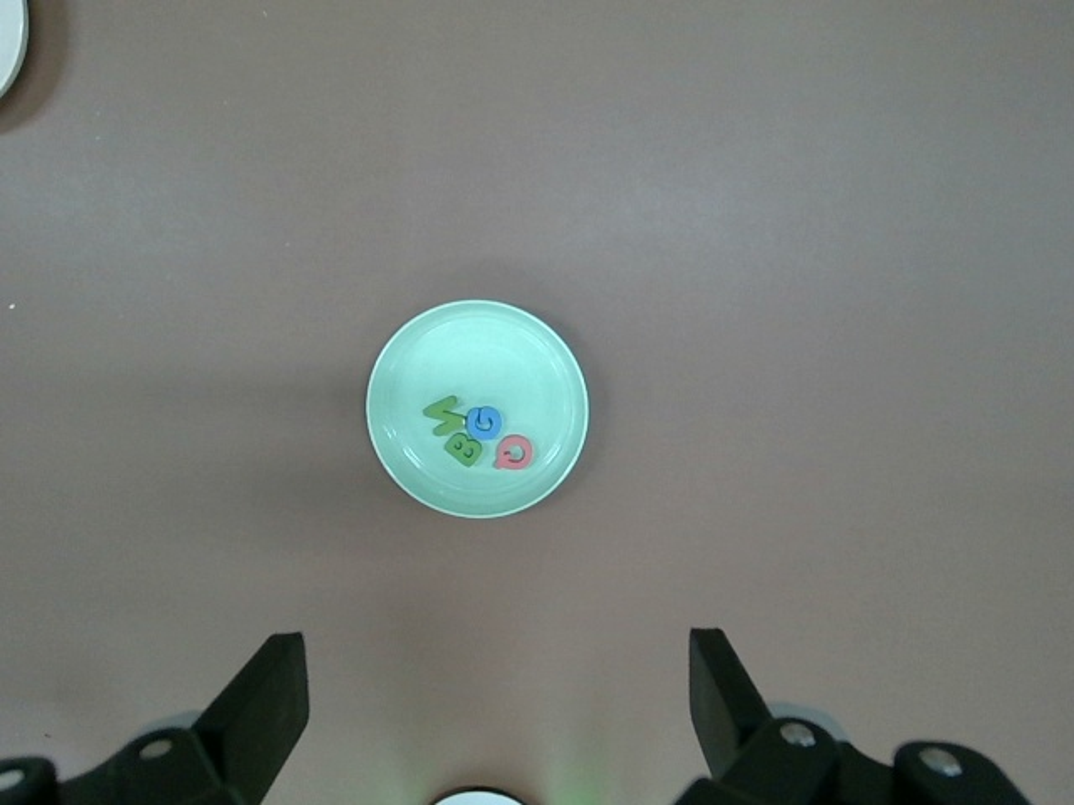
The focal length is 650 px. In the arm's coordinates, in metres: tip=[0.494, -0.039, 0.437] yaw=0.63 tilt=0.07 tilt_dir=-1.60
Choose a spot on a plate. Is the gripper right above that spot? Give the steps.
Plate: pixel (475, 401)
Spot straight below the gripper: (543, 389)
Error right in the image ~ -0.062 m
Error up in the image ~ -0.010 m
Image right, in the arm's axes = (cos(yaw), sin(yaw)) = (cos(0.63), sin(0.63)) = (0.808, 0.589)
Image up, in the arm's axes = (-sin(yaw), cos(yaw)) = (-0.589, 0.808)
Move = error right * image right + error up * image up = -0.062 * (0.808, 0.589) + (-0.010) * (-0.589, 0.808) = (-0.044, -0.045) m
Target = tip + move = (0.494, -0.039) + (-0.044, -0.045) = (0.450, -0.084) m
Length of the move = sqrt((-0.044)**2 + (-0.045)**2) = 0.063 m
Lined up (within 0.02 m)? 0.063 >= 0.02, so no
